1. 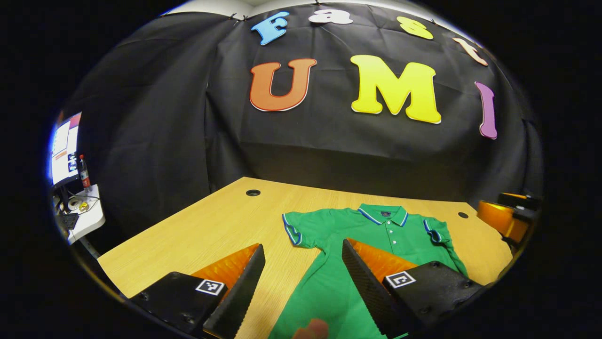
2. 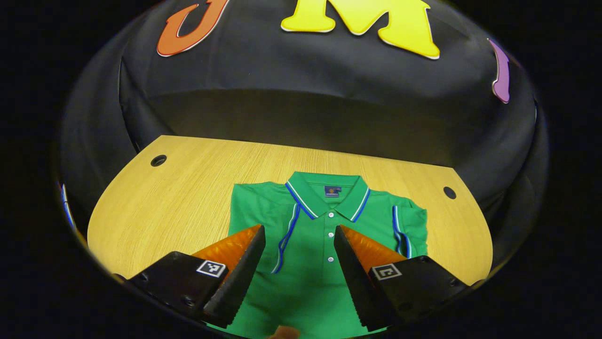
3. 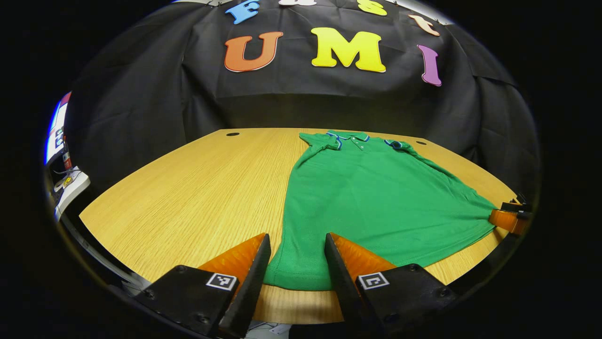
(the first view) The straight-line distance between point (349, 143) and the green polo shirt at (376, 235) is 33 cm.
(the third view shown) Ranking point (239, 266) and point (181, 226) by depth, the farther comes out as point (181, 226).
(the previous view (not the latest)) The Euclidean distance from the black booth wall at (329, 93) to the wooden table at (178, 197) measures 37 cm.
